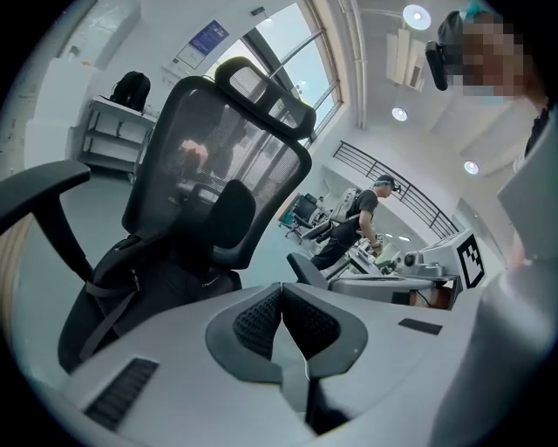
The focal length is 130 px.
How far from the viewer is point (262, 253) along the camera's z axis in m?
1.86

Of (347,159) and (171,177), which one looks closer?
(171,177)

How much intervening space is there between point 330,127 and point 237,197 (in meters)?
4.87

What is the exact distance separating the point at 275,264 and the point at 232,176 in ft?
5.34

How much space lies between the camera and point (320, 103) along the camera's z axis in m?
2.99

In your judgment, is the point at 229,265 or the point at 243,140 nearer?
the point at 243,140

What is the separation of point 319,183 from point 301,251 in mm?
4135

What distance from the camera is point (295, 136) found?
1.337 ft

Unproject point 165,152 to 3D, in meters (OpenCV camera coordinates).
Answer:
(-0.314, -0.187, 0.269)

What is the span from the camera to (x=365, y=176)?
430.9 cm

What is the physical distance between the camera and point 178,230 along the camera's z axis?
1.172ft

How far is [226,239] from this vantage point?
0.43 meters

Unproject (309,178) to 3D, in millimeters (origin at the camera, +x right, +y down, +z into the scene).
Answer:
(1129, -1605, 4860)

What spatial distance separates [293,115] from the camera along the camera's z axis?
383mm

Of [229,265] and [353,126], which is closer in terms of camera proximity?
[229,265]

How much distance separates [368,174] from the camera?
14.077 feet

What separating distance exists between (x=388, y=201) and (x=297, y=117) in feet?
17.15
